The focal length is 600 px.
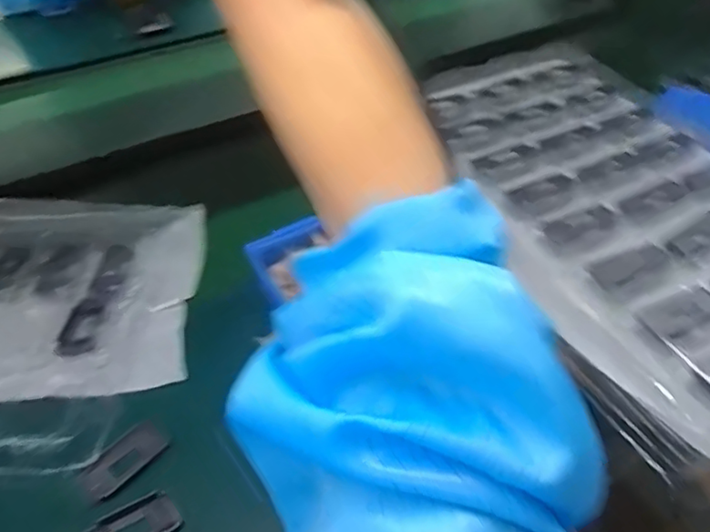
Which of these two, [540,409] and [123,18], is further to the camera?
[123,18]

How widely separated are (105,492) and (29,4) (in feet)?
3.684

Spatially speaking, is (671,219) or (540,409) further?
(671,219)

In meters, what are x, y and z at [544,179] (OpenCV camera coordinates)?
(0.197, -0.090, 0.616)

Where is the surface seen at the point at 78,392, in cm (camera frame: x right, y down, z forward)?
(-25.9, 11.8, 57.6)

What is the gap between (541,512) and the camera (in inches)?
7.93

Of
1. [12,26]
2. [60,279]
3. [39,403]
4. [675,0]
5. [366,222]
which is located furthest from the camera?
[675,0]

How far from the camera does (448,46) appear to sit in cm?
123.9

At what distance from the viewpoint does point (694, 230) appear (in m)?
0.564

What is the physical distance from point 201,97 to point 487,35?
61.4 centimetres

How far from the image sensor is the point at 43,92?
3.376 ft

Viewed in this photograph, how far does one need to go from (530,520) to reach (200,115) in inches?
38.32

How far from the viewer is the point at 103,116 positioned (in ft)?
3.357

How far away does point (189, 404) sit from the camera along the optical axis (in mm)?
574

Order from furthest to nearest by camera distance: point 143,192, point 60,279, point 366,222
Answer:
1. point 143,192
2. point 60,279
3. point 366,222

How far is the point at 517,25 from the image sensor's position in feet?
4.202

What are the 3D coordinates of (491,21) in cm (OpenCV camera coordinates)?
(29.8, -53.2, 129.2)

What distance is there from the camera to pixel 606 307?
0.511 m

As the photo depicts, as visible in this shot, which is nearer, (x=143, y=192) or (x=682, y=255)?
(x=682, y=255)

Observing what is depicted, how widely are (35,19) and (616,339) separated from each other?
1303mm

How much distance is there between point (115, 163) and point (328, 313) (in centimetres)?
78.4

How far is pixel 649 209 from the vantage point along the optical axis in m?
0.586

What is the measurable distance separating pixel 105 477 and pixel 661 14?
1.534m
